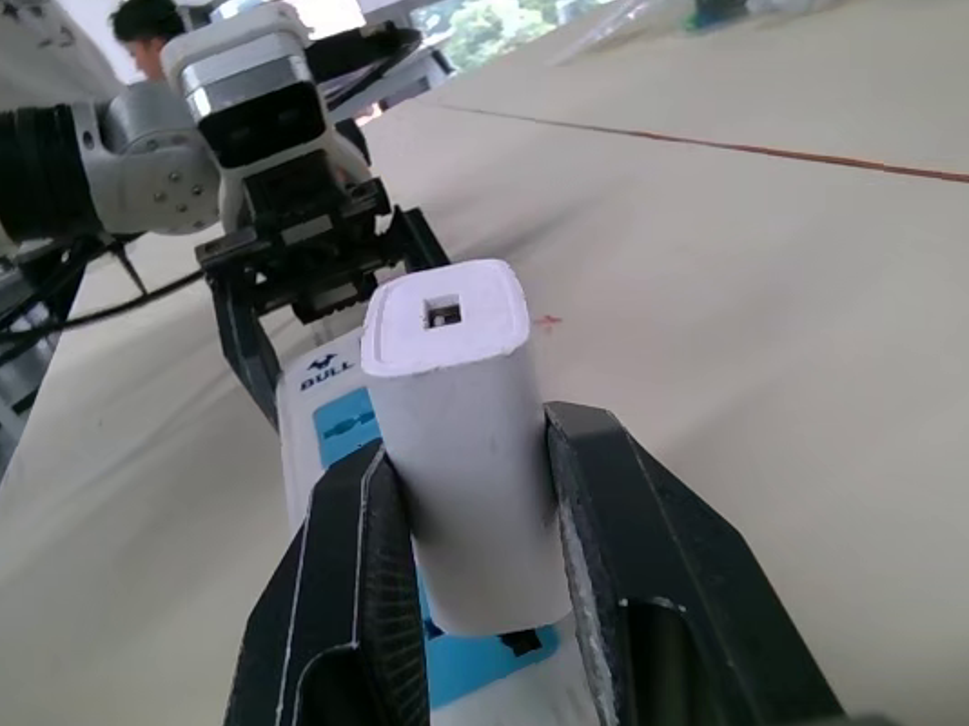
object width the white charger at (445, 331) (cm): 1.9
est. length of the white charger at (445, 331) (cm): 5.4
